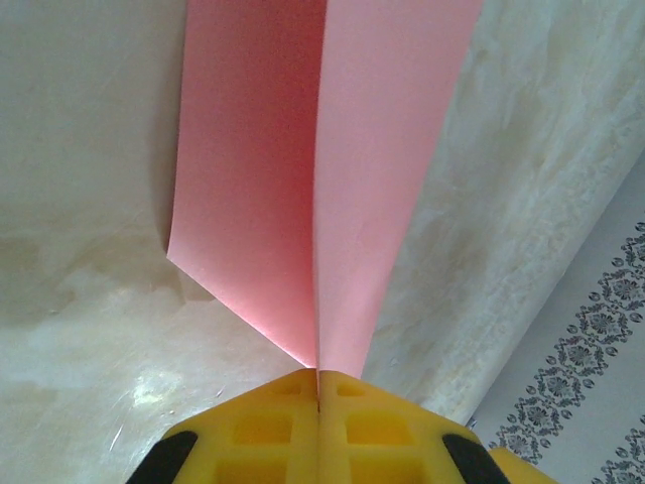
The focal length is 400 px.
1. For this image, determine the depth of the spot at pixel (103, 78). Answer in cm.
About 6.7 cm.
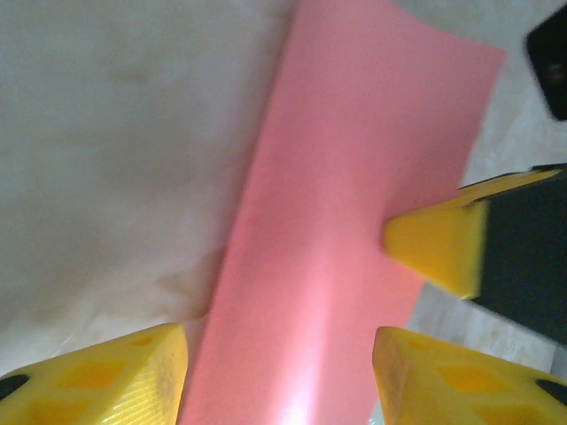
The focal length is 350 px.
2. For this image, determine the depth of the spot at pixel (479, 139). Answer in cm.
About 24.9 cm.
